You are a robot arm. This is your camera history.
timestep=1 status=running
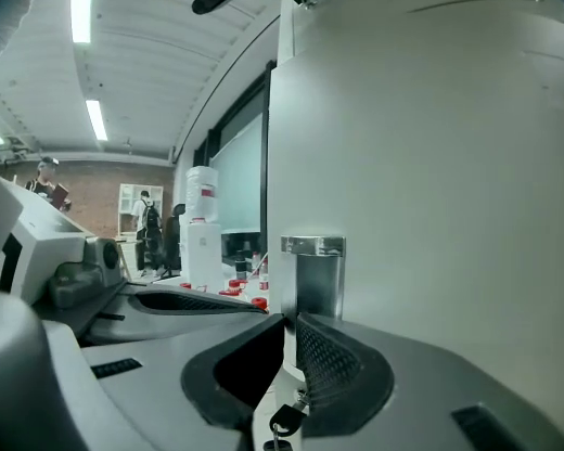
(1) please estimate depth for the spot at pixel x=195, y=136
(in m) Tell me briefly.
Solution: 2.79m or so.
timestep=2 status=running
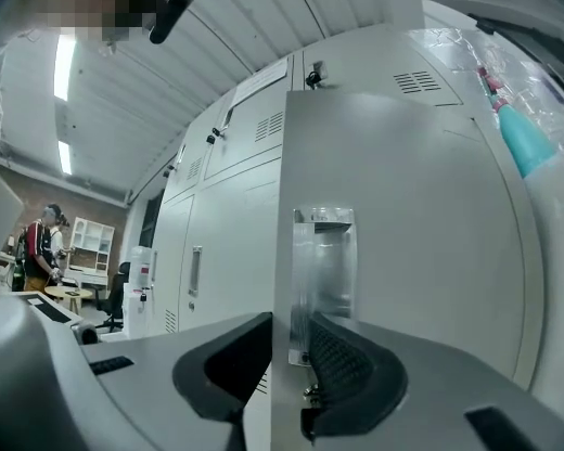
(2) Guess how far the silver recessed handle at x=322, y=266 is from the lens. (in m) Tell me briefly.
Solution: Maybe 0.11m.
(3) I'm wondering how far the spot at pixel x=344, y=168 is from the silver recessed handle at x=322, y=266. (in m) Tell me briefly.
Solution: About 0.08m.
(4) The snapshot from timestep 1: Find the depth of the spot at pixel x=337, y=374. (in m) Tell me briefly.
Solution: The depth is 0.06m.
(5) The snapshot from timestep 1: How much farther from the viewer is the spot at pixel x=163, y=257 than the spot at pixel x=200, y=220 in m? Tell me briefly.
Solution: It's 0.59m deeper.
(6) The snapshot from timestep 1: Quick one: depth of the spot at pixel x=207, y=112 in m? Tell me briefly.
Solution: Around 2.19m.
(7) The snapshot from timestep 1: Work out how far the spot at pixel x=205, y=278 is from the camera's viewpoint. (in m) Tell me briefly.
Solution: Around 1.22m.
